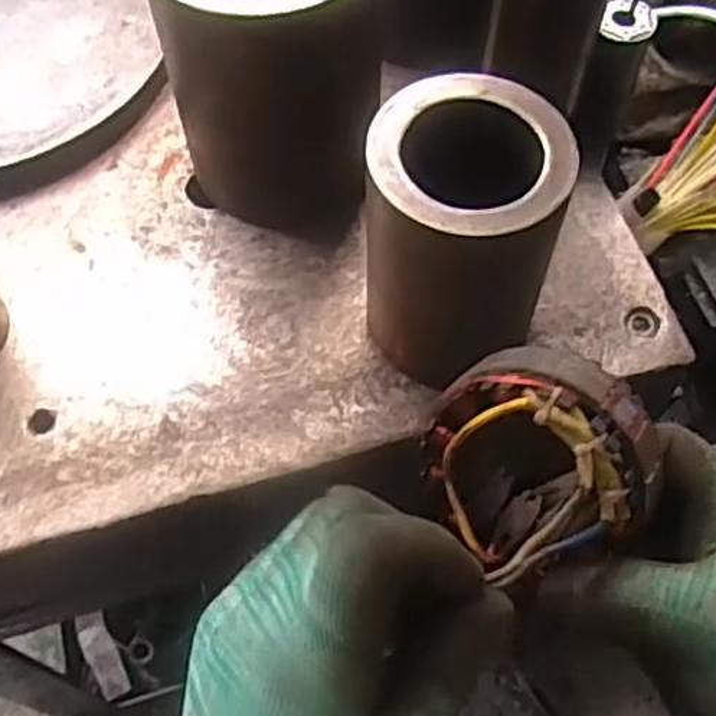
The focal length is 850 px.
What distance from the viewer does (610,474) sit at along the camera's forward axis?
0.935ft

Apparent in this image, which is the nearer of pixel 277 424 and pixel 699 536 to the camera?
pixel 699 536

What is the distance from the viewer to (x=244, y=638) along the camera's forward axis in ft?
0.825

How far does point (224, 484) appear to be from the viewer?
0.428 metres

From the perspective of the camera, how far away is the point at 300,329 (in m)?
0.468

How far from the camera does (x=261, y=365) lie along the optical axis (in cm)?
45.8

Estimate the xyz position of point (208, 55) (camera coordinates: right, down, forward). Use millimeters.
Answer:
(-72, -146, 415)

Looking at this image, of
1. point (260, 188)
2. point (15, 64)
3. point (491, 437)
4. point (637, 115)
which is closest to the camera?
point (491, 437)

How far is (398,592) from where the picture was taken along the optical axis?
0.244m

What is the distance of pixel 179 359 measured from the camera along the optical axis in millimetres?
459

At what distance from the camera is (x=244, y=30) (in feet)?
1.294

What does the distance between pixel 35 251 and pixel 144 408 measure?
0.405ft

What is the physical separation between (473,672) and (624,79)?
0.378 m

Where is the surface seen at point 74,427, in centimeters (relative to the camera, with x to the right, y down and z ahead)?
(-14.4, 3.5, 44.3)

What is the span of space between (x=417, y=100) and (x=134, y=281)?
0.662ft

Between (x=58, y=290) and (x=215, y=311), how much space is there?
8.9 cm

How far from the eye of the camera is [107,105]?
0.525m

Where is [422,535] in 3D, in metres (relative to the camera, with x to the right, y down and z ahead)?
(0.019, 0.052, 0.250)

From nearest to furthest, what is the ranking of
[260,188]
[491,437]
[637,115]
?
1. [491,437]
2. [260,188]
3. [637,115]

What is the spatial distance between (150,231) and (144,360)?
0.086 m

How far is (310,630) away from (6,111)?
0.407 meters

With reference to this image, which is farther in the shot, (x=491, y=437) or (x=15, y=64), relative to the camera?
(x=15, y=64)

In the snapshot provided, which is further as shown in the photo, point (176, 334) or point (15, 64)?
point (15, 64)
